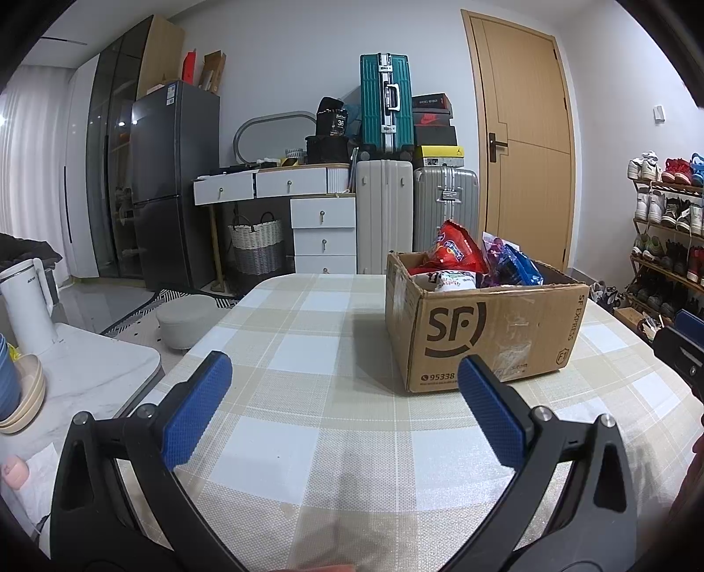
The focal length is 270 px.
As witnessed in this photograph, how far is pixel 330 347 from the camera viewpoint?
1.014 feet

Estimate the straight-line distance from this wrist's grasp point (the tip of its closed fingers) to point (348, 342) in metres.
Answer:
0.192

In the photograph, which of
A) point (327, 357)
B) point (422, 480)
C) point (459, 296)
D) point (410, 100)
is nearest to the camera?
point (422, 480)

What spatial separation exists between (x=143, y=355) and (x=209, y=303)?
0.690 metres

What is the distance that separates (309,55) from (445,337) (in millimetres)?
2068

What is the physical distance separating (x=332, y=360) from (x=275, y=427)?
10.7 centimetres

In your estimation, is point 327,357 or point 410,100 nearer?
point 327,357

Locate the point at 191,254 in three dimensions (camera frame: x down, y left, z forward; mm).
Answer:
(-142, 950, 1510)

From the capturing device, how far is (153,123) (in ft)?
4.026

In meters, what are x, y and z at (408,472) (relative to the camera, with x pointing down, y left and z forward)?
(0.134, -0.044, 0.149)

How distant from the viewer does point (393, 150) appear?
51.21 inches

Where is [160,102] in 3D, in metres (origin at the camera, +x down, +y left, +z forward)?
(-1.109, 1.170, 1.173)

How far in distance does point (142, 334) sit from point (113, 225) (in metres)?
1.101

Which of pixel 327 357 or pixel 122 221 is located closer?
pixel 327 357

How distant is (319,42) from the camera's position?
141.5cm

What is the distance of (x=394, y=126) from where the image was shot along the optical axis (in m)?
1.253

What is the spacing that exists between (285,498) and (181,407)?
0.396ft

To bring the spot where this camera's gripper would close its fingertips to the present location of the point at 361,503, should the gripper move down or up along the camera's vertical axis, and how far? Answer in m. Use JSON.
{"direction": "down", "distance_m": 0.108}

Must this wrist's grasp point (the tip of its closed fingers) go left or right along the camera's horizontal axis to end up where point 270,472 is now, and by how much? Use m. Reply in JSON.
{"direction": "left", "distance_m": 0.051}

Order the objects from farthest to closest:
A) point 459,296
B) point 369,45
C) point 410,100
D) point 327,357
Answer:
point 369,45 → point 410,100 → point 327,357 → point 459,296

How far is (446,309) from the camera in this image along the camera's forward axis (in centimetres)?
20.6

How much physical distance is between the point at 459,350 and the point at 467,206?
125.5 centimetres

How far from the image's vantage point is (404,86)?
3.885 ft

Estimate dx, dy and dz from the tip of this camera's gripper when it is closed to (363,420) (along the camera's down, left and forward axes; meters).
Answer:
(0.083, -0.016, 0.071)

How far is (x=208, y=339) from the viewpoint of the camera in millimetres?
321

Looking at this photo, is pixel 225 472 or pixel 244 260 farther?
pixel 244 260

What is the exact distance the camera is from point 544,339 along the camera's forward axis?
21.2cm
